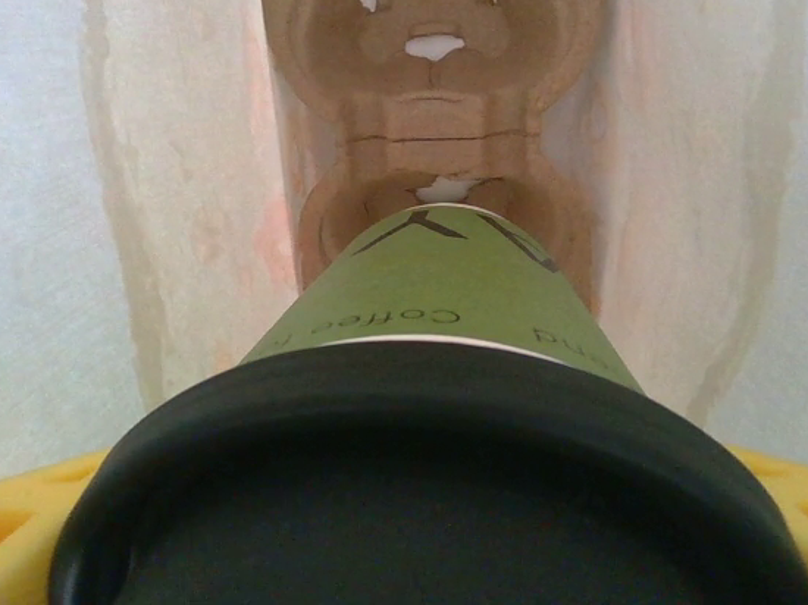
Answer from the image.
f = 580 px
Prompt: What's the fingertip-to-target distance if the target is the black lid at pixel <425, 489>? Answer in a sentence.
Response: From the fingertips, the distance to the black lid at pixel <425, 489> comes to 41 millimeters.

